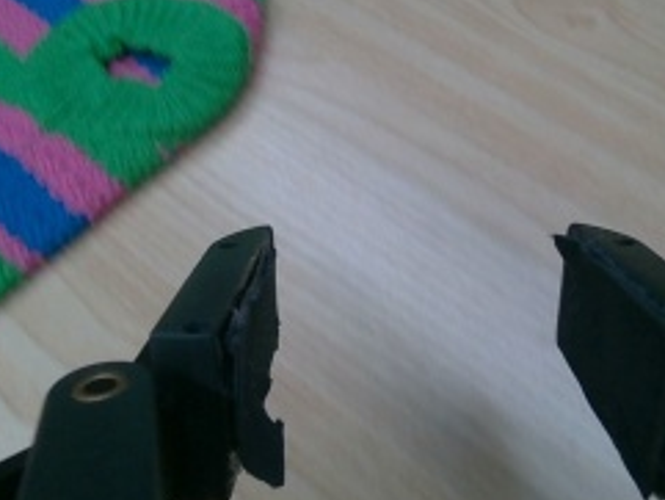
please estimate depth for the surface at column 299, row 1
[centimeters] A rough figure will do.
20 cm.
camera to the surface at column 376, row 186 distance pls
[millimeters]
165 mm.
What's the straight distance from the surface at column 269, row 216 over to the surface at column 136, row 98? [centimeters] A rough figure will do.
6 cm.
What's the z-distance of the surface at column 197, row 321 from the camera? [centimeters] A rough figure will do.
7 cm.
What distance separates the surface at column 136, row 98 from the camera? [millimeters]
183 mm.
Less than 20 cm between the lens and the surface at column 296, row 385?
Yes.
